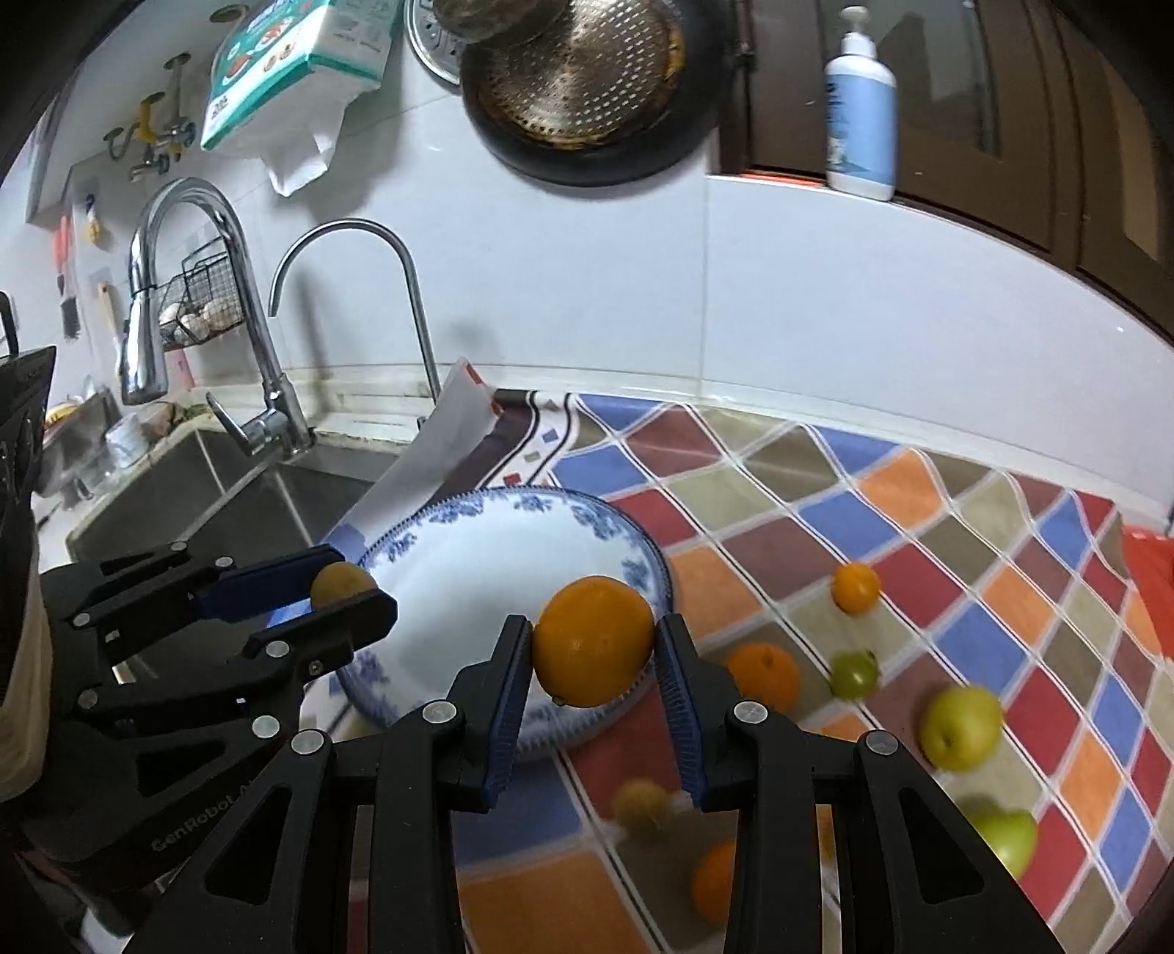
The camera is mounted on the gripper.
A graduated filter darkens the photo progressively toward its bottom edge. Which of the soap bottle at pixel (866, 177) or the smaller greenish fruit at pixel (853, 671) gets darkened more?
The smaller greenish fruit

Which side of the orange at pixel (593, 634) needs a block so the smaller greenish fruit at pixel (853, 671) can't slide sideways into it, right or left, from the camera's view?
Right

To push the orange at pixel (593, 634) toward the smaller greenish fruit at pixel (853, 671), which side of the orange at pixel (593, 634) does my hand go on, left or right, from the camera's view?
Left

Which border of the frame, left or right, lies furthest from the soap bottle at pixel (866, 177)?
Left

